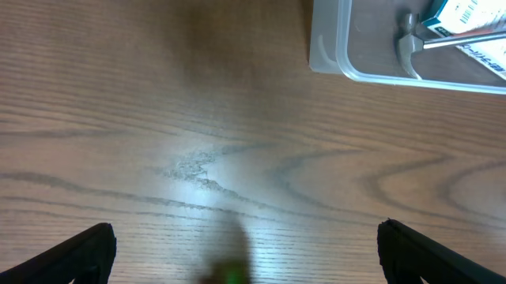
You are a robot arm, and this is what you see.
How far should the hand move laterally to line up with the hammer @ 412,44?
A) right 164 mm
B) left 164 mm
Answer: A)
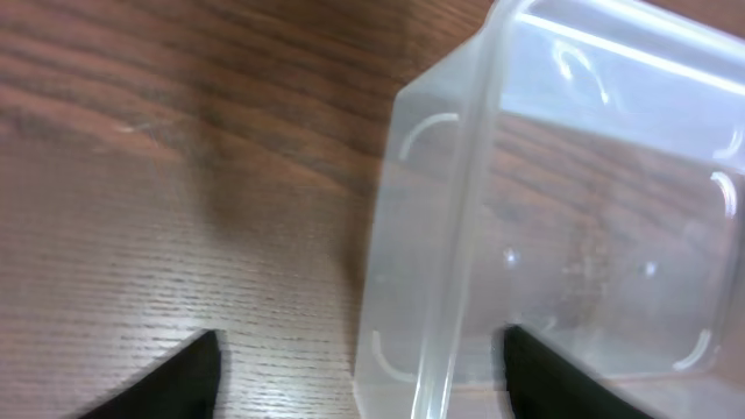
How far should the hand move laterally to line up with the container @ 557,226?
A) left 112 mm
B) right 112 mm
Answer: B)
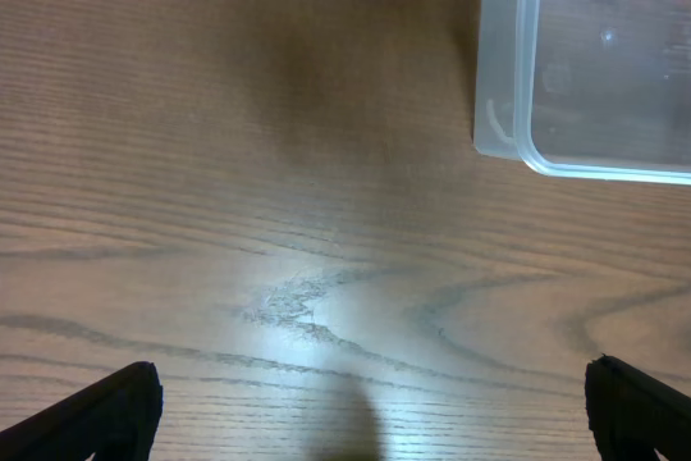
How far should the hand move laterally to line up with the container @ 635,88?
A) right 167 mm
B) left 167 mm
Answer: A)
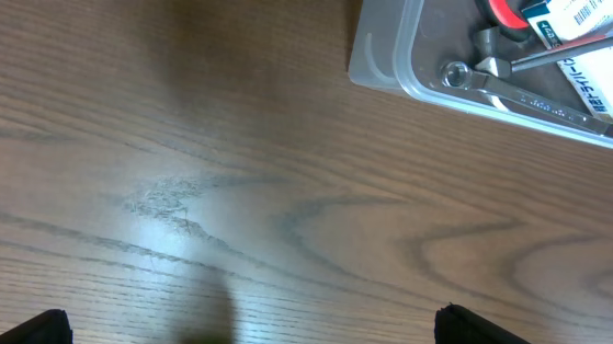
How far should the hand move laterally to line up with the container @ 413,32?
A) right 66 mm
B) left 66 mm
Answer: A)
